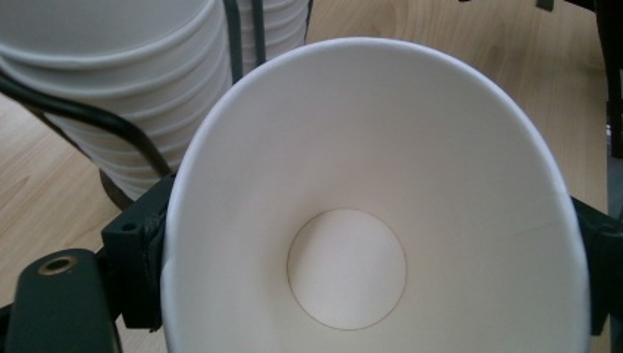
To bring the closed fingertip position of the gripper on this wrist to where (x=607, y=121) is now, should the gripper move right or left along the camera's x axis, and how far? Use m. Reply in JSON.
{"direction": "right", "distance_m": 0.289}

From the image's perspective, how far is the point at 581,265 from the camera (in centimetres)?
6.3

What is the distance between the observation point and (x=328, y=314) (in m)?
0.132

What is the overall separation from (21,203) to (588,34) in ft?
1.939

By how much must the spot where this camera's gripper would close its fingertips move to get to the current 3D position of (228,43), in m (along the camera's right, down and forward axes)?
(-0.052, -0.070, 0.051)

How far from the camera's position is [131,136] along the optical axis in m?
0.114

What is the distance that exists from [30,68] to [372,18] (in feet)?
1.069

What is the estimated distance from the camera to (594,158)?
0.961 ft

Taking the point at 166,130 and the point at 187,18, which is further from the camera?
the point at 166,130

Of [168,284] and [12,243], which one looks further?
[12,243]

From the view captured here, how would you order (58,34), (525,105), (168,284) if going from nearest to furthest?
(168,284), (58,34), (525,105)

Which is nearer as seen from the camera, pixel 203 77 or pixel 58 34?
pixel 58 34

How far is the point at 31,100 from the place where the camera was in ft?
0.339

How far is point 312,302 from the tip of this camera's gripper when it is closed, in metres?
0.056

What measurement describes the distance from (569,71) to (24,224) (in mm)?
515

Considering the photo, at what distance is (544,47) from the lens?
0.364m

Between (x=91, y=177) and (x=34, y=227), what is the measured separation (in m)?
0.045

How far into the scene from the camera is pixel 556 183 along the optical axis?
7.0cm

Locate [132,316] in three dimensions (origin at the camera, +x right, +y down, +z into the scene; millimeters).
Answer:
(-37, 29, 65)

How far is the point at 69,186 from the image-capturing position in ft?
0.728

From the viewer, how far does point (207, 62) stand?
13.1 cm

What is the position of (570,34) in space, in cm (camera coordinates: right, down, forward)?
(31.3, -17.2, 38.2)

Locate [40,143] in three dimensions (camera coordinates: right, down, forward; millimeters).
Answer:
(-201, -25, 235)

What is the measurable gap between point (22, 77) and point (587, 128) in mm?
419

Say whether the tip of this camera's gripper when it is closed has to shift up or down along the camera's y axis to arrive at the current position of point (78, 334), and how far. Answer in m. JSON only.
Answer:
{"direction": "down", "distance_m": 0.021}

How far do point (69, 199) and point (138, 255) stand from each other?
0.206 metres

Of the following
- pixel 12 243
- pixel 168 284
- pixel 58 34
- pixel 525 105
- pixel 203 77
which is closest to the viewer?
pixel 168 284
